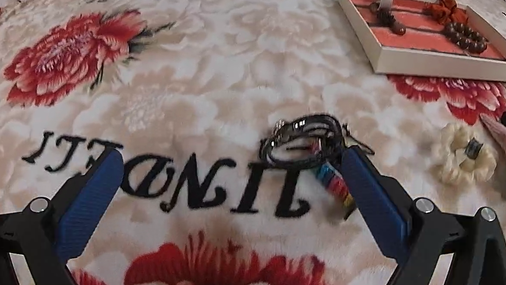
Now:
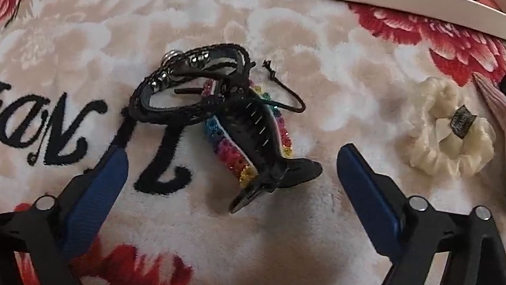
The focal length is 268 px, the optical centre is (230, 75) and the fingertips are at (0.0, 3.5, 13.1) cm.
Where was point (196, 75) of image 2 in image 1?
[299, 136]
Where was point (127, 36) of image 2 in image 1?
[233, 109]
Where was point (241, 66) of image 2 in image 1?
[336, 129]
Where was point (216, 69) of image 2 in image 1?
[312, 131]
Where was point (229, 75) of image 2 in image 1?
[326, 135]
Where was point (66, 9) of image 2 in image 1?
[162, 81]
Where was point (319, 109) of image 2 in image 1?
[379, 153]
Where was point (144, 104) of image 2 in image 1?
[276, 159]
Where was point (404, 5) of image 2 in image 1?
[426, 72]
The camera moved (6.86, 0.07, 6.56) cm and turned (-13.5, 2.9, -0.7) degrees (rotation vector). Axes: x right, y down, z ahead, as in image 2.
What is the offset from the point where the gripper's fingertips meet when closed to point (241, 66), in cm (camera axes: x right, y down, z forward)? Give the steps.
Match in image 1: (336, 129)
Lens distortion: too large to triangulate
Depth by eye ≈ 14.5 cm
Right of the camera = (x - centre x) × depth / focal length = (241 - 230) × 14.5 / 268 = 0.6 cm
Down from the camera = (y - centre y) × depth / focal length = (66 - 75) × 14.5 / 268 = -0.5 cm
Offset = (right, down, depth) - fingertips = (0.6, -0.5, 14.5) - (0.0, 3.5, 13.1) = (0.6, -4.0, 1.4) cm
Is that point where the fingertips would close? no
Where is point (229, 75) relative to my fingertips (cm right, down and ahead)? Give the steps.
Match in image 1: (326, 135)
Lens distortion: too large to triangulate
Depth by eye ≈ 14.0 cm
Right of the camera = (x - centre x) × depth / focal length = (229 - 230) × 14.0 / 268 = -0.1 cm
Down from the camera = (y - centre y) × depth / focal length = (75 - 75) × 14.0 / 268 = 0.0 cm
Offset = (right, down, depth) - fingertips = (-0.1, 0.0, 14.0) - (0.0, 3.5, 13.1) = (-0.1, -3.5, 0.9) cm
Is that point where the fingertips would close? no
